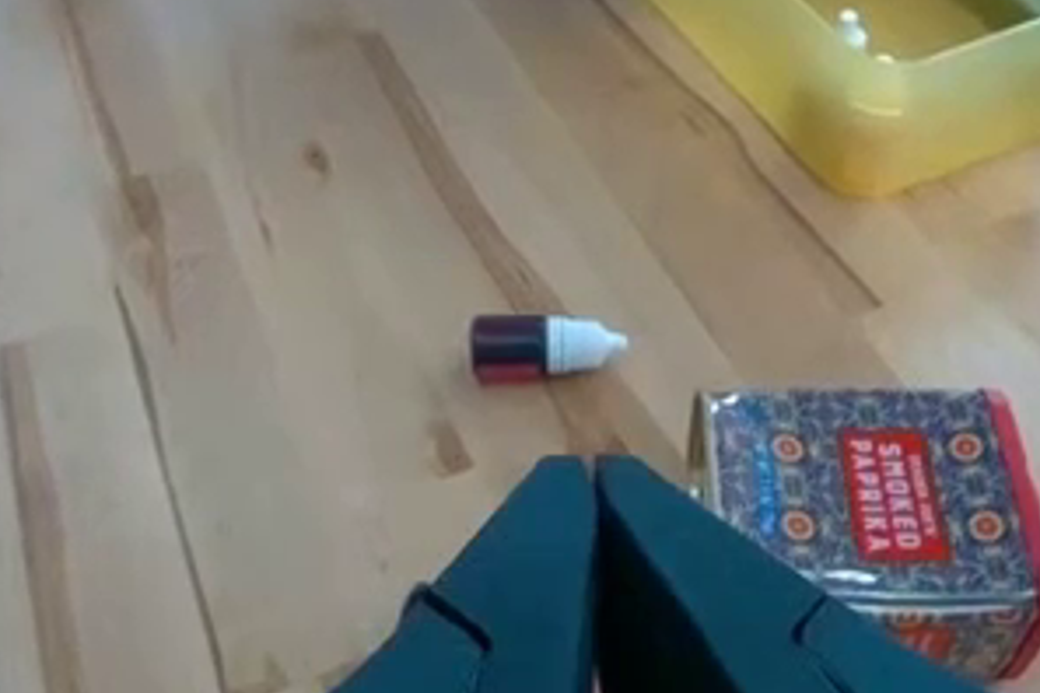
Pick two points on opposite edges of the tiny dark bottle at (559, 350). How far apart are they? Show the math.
Real size: about 4.8 cm
Edges: (470, 350), (625, 350)
Size in the image = 625 - 470 = 155 px
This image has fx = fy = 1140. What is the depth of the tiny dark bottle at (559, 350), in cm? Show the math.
Distance = focal length * real size / size in the image = 1140 * 4.8 / 155 = 35.3 cm
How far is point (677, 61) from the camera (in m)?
0.459
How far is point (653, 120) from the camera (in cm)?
43.8
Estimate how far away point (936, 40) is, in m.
0.453
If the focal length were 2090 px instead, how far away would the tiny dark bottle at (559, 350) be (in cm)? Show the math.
Distance = focal length * real size / size in the image = 2090 * 4.8 / 155 = 64.7 cm
